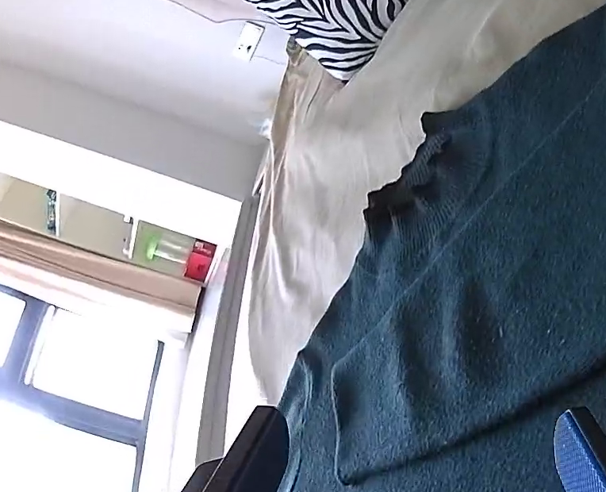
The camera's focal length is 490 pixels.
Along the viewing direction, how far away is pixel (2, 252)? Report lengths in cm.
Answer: around 230.5 cm
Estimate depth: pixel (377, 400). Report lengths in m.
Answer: around 0.303 m
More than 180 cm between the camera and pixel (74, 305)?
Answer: yes
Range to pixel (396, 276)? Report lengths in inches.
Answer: around 13.4 in
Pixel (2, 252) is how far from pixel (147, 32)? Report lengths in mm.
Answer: around 1368 mm
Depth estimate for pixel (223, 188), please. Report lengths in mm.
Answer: around 2169 mm
